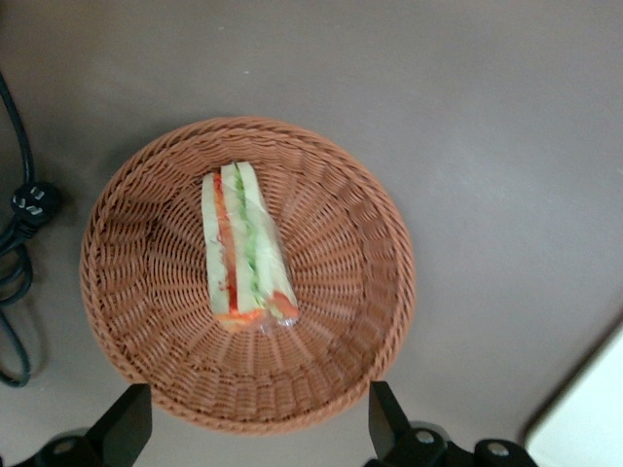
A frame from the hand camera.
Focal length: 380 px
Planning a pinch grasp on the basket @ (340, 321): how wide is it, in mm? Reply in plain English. Measured across, the basket @ (340, 321) comes to 290 millimetres.
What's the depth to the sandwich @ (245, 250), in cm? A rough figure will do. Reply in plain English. The distance between the lens and the sandwich @ (245, 250) is 28 centimetres.
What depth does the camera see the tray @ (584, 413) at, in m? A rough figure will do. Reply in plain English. The camera is separated from the tray @ (584, 413) by 0.42 metres.
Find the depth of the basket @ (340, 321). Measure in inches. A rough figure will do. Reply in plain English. From the lens, the basket @ (340, 321) is about 15 inches away.
